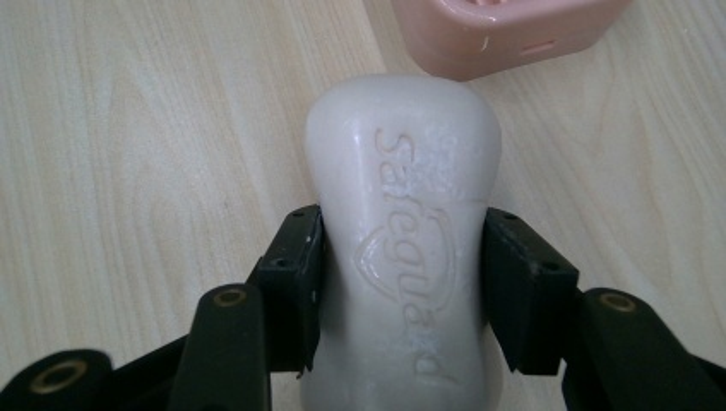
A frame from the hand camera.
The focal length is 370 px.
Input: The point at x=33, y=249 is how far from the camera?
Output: Around 13.4 cm.
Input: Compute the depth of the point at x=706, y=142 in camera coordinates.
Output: Around 14.7 cm.
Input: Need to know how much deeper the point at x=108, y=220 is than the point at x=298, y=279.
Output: Around 6.7 cm.
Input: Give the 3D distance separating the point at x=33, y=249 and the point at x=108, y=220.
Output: Around 2.8 cm.
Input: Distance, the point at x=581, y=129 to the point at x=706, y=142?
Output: Around 5.0 cm.
